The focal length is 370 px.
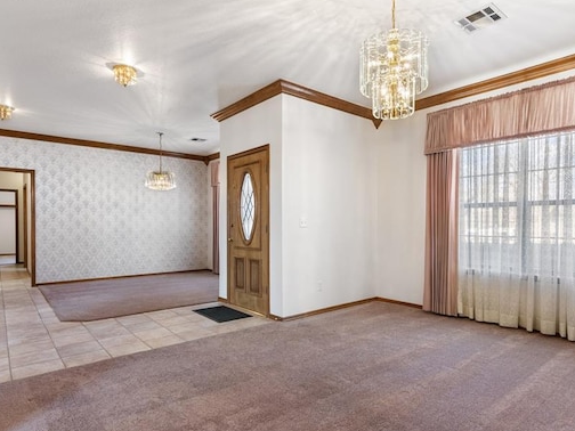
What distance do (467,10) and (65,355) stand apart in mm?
4594

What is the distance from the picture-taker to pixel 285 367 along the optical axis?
304 cm

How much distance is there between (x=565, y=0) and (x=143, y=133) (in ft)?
21.8

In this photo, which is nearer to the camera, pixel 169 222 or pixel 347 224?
pixel 347 224

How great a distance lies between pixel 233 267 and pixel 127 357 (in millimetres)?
2208

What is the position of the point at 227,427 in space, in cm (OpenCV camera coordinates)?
(-35, 125, 217)

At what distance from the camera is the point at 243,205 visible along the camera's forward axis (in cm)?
523

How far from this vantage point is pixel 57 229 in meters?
7.41

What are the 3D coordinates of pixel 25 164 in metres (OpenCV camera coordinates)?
(-4.96, -0.96, 7.12)

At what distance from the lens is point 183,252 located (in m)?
9.08

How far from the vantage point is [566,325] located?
361 centimetres

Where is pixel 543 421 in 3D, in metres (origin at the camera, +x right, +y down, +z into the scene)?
(1.56, 1.25, 2.17)

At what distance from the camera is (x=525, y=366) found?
299cm

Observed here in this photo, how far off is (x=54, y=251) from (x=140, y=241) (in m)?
1.66

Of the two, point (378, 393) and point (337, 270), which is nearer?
point (378, 393)

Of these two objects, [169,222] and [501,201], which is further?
[169,222]

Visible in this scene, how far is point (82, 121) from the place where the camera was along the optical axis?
6.34 metres

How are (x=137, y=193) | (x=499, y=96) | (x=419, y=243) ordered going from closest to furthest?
(x=499, y=96)
(x=419, y=243)
(x=137, y=193)

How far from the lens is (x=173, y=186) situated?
7.85 meters

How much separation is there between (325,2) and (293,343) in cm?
305

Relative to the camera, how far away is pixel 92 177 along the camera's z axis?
782 cm

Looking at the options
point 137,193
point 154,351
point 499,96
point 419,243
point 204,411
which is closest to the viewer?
point 204,411

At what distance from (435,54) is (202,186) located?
22.4 feet
